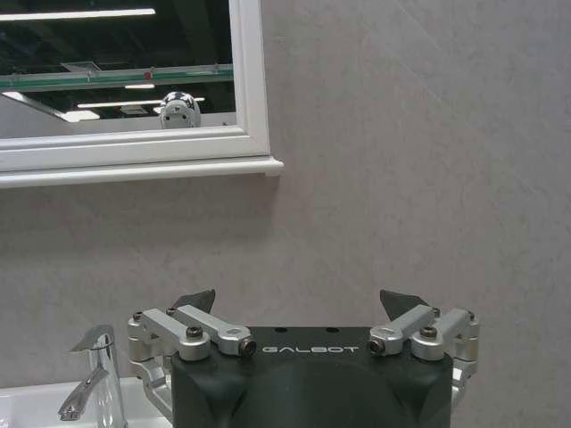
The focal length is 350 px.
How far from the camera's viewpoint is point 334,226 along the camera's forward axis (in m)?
0.622

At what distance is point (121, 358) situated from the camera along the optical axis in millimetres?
638

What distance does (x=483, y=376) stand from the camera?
0.665m

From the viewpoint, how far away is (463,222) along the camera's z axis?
62.1cm

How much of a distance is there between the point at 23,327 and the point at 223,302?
14.17 inches

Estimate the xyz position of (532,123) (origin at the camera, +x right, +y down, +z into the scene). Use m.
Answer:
(0.434, -0.158, 0.596)

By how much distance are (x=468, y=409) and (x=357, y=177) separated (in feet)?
1.668

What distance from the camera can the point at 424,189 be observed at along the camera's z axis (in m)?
0.613

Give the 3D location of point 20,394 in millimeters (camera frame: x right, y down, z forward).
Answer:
(-458, 316, 603)

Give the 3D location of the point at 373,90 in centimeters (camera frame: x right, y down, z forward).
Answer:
(15.6, -21.2, 58.9)

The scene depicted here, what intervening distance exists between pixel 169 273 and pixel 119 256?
92 millimetres

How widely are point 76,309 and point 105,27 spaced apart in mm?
496

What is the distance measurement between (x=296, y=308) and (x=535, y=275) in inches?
17.52

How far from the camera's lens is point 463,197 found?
0.615m

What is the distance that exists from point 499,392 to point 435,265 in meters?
0.293

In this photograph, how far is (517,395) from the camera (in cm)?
66.8

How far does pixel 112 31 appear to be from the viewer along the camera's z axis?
583 millimetres

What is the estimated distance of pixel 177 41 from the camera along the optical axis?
58.3cm
